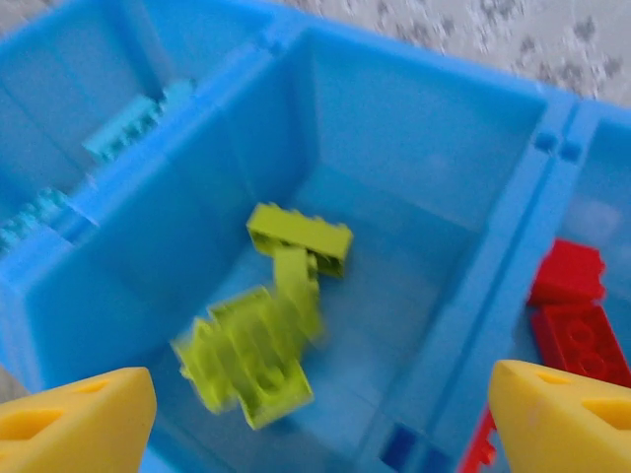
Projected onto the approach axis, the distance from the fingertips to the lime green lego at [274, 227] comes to 150 mm.
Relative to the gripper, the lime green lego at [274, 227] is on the left.
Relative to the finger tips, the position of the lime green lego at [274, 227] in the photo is higher.
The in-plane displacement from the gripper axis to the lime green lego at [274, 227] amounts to 27 mm left and 25 mm down.
